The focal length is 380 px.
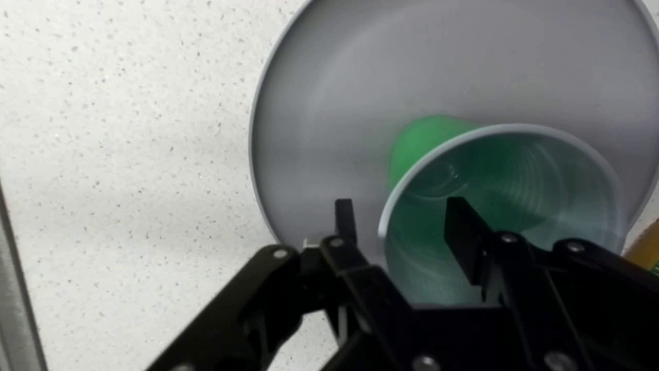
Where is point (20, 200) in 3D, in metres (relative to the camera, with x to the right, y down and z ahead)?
(-0.236, 0.014, 0.284)

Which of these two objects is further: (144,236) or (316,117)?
(144,236)

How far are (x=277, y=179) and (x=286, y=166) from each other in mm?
11

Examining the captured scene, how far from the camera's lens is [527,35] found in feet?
0.75

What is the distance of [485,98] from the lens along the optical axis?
0.24m

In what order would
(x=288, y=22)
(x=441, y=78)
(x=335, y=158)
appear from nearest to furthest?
(x=288, y=22) < (x=441, y=78) < (x=335, y=158)

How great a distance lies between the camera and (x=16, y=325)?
12.74 inches

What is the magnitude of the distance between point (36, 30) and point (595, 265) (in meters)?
0.32

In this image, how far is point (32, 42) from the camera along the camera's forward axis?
24.4 centimetres

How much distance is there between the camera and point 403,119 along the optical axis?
24.9 cm

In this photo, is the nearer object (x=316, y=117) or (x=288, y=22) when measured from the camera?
(x=288, y=22)

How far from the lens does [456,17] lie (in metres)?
0.23

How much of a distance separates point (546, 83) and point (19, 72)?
0.34 metres

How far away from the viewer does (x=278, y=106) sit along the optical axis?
24.2cm

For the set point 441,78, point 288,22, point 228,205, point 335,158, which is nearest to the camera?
point 288,22

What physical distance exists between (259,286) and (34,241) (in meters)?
0.29

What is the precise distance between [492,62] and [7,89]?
0.32 metres

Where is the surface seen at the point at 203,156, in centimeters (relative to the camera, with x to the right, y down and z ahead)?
(-9.2, -1.8, 26.7)

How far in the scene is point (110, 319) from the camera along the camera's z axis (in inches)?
12.62

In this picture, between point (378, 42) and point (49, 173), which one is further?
point (49, 173)

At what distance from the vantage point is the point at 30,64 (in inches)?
9.81

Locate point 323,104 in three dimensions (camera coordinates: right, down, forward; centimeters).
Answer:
(-0.7, -5.0, 24.7)

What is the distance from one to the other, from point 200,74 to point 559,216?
22.5 cm
